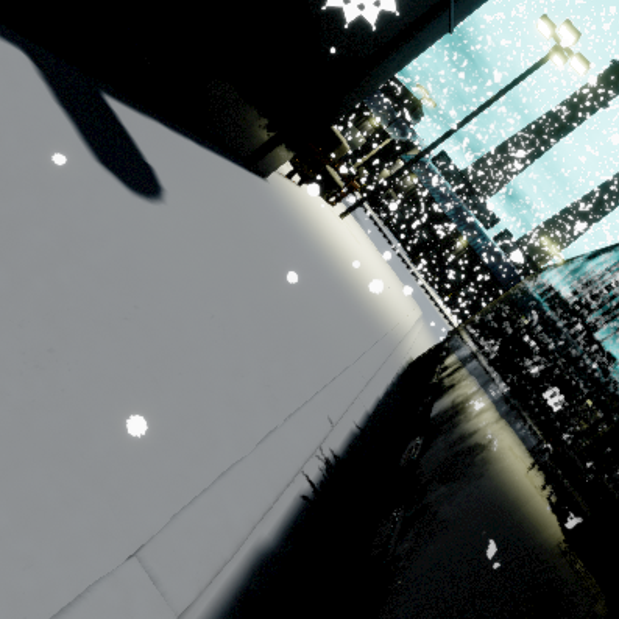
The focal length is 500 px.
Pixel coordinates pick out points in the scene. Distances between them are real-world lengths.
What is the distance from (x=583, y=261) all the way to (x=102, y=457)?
21.4 ft

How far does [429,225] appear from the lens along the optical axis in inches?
2182

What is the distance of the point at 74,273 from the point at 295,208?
27.8 feet

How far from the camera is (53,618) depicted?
6.58ft

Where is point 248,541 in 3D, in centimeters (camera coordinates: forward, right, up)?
(344, -37, -144)

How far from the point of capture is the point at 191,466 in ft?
10.1

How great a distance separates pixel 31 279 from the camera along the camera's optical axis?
287 cm

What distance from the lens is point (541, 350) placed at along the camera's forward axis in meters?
3.39

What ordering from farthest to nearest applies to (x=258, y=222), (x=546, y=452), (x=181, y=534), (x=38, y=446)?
(x=258, y=222) > (x=181, y=534) > (x=38, y=446) > (x=546, y=452)

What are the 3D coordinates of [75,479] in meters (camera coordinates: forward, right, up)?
(2.39, -1.00, -0.71)

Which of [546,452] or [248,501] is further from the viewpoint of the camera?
[248,501]

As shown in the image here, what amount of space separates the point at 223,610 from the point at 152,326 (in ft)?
5.64

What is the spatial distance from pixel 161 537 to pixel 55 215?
7.02ft

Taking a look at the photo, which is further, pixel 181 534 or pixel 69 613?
pixel 181 534

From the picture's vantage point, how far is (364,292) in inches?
473

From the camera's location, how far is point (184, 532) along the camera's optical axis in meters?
2.70

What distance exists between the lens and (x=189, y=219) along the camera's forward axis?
17.7 feet

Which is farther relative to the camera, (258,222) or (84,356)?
(258,222)

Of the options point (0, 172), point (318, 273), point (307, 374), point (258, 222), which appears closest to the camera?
point (0, 172)

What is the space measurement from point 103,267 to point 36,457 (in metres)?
1.54

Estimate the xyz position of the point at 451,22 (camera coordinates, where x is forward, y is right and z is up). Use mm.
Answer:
(8799, 2742, 5561)

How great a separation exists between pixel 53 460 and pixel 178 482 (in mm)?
738

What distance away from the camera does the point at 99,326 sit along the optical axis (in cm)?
313
